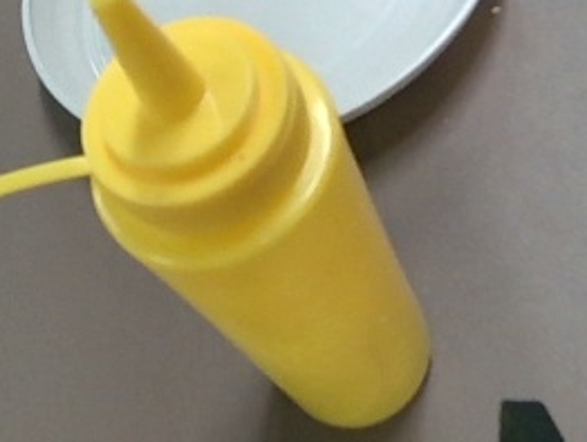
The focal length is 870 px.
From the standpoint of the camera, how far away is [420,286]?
0.28 meters

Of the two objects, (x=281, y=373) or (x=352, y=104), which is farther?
(x=352, y=104)

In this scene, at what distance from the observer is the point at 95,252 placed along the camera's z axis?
1.055 feet

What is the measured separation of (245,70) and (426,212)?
15.7 cm

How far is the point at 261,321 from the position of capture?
182 millimetres

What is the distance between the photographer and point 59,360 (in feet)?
1.01

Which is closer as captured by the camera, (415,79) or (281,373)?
(281,373)

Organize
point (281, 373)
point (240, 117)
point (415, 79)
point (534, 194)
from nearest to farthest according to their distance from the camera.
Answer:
1. point (240, 117)
2. point (281, 373)
3. point (534, 194)
4. point (415, 79)

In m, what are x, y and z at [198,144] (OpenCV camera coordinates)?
(-0.015, -0.013, 0.141)

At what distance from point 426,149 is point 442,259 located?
42 mm

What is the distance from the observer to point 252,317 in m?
0.18

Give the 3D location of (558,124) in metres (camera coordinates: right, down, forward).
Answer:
(0.091, -0.033, 0.292)

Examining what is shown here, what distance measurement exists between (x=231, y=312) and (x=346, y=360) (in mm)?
46

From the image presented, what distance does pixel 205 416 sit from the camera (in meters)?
0.28

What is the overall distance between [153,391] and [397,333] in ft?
0.33

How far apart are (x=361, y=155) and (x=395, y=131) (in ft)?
0.05

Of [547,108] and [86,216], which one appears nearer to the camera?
[547,108]

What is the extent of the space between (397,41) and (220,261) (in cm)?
18.0

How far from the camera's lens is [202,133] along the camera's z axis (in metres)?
0.14

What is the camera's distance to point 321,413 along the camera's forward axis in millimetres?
258

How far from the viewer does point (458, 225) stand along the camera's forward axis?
28.7cm

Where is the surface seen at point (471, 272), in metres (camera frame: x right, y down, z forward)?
(0.057, 0.016, 0.280)

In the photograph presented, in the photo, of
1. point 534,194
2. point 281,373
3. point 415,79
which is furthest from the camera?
point 415,79
